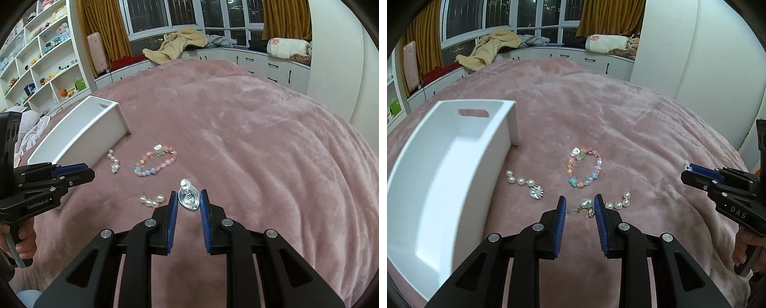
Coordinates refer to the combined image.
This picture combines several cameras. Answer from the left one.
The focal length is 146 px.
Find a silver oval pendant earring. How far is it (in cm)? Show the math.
Pixel: (189, 200)
Endpoints: (177, 195), (199, 194)
Apparent size = √((199 - 177)² + (195 - 194)²) = 22 px
Actual size ≈ 1.7 cm
Depth = focal length × actual size / apparent size = 146 × 1.7 / 22 = 11.3 cm
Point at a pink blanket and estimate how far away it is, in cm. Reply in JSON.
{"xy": [260, 142], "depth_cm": 25.8}
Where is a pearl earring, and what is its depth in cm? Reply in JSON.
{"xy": [151, 202], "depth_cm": 20.7}
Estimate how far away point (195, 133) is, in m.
0.31
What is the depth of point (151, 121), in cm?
36.7
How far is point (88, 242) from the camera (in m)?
0.17
